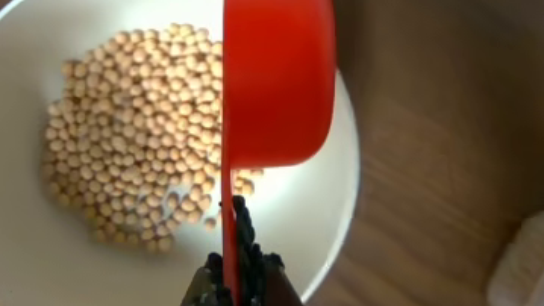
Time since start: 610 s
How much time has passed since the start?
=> 610 seconds have passed since the start.
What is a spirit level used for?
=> A spirit level is used to check whether a surface is perfectly horizontal or vertical.
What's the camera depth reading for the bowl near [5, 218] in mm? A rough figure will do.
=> 206 millimeters.
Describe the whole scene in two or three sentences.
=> A white bowl holding a pile of small, round, tan beans sits on a brown wooden surface. A red scoop, held by a black gripper at the bottom of the view, is above the bowl. Something pale and blurry is partly visible at the lower right edge.
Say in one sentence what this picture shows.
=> A red scoop in a black gripper is held over a white bowl with round tan beans in it.
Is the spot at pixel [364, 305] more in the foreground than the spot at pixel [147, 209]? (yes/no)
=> No.
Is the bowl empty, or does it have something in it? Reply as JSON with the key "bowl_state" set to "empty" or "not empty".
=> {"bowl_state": "not empty"}
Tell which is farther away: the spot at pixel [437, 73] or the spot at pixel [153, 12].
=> The spot at pixel [437, 73].
